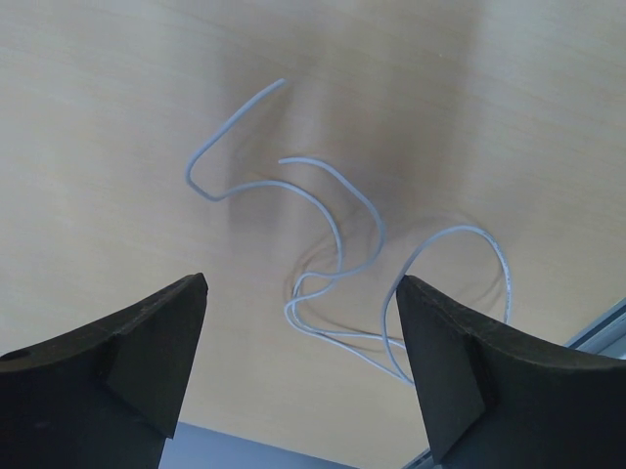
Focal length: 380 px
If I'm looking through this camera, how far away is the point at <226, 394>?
0.276 meters
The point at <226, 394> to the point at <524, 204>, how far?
0.232 meters
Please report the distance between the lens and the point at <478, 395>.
0.078 meters
